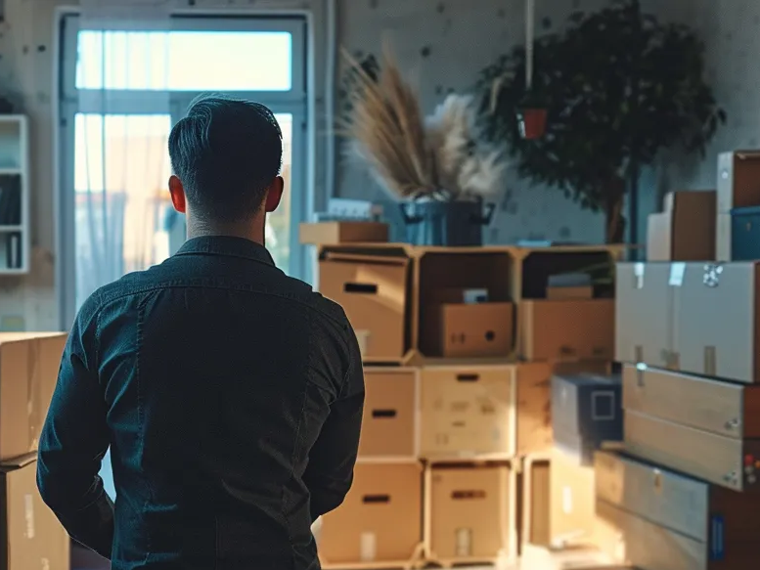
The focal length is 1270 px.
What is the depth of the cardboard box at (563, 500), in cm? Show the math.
Edge pixels: (554, 451), (554, 549)
Physical span ≈ 37.8 cm
Span in the image = 549 - 451 = 98 px
Distance from the camera = focal length × physical span / span in the image = 1270 × 37.8 / 98 = 489.9 cm
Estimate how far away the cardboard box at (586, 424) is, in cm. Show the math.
Edge pixels: (586, 373), (586, 465)
Physical span ≈ 34.3 cm
Span in the image = 465 - 373 = 92 px
Distance from the camera = focal length × physical span / span in the image = 1270 × 34.3 / 92 = 473.5 cm
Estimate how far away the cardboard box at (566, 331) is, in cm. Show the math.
Edge pixels: (519, 331), (613, 330)
Physical span ≈ 38.6 cm
Span in the image = √((613 - 519)² + (331 - 330)²) = 94 px
Distance from the camera = focal length × physical span / span in the image = 1270 × 38.6 / 94 = 521.5 cm
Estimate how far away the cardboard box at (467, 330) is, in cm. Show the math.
Edge pixels: (423, 332), (514, 332)
Physical span ≈ 38.1 cm
Span in the image = 514 - 423 = 91 px
Distance from the camera = focal length × physical span / span in the image = 1270 × 38.1 / 91 = 531.7 cm
